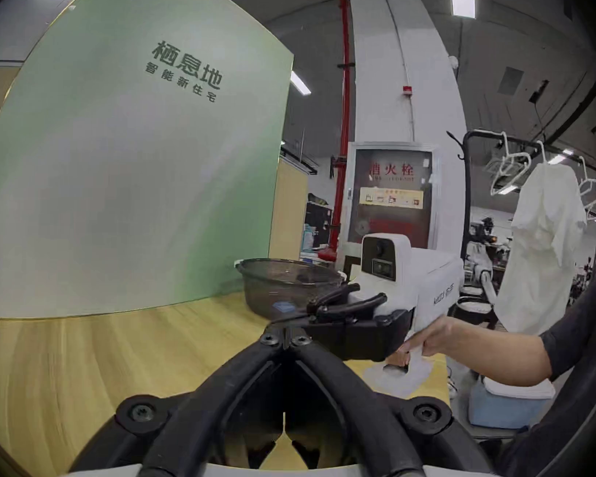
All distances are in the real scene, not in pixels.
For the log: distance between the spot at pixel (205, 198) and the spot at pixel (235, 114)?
377 mm
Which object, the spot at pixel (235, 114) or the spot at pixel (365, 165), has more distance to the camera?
the spot at pixel (365, 165)
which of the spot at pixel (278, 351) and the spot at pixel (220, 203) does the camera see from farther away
the spot at pixel (220, 203)
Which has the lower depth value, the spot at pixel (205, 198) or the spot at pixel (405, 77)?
the spot at pixel (205, 198)
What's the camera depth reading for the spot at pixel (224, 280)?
784 mm
